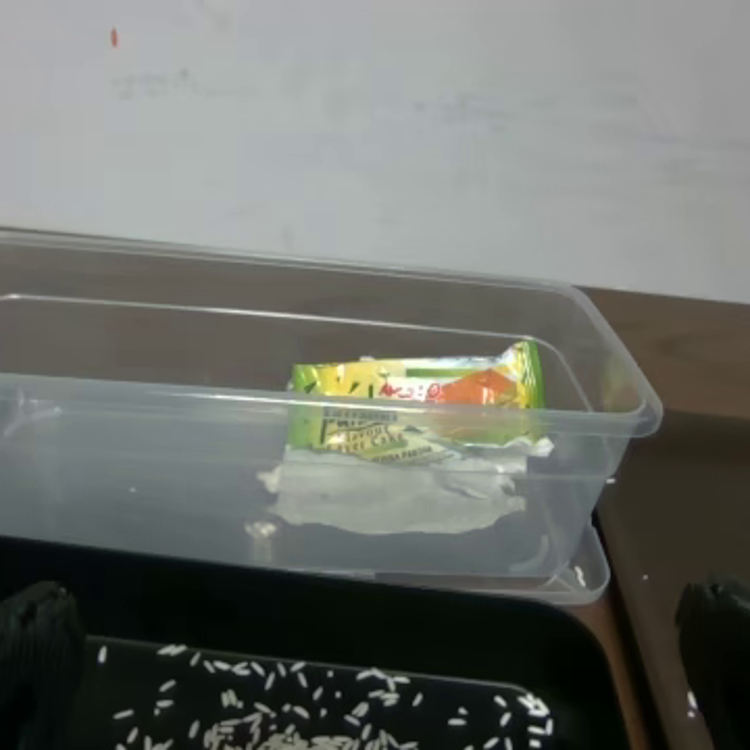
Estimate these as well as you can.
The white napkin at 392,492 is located 0.179m from the end effector's fingertips.
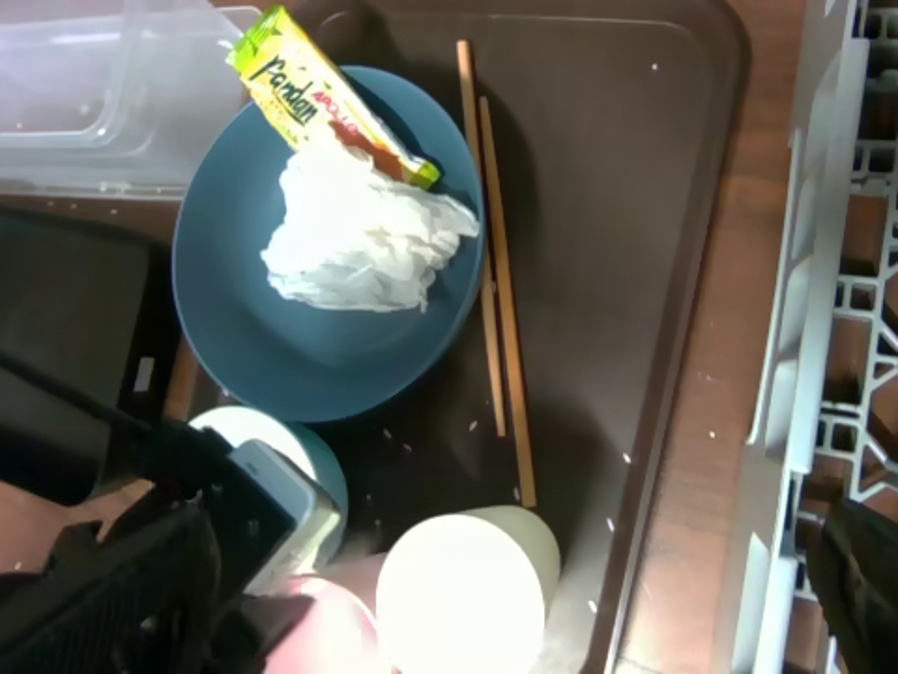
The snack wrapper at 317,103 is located 0.316m from the end effector's fingertips.
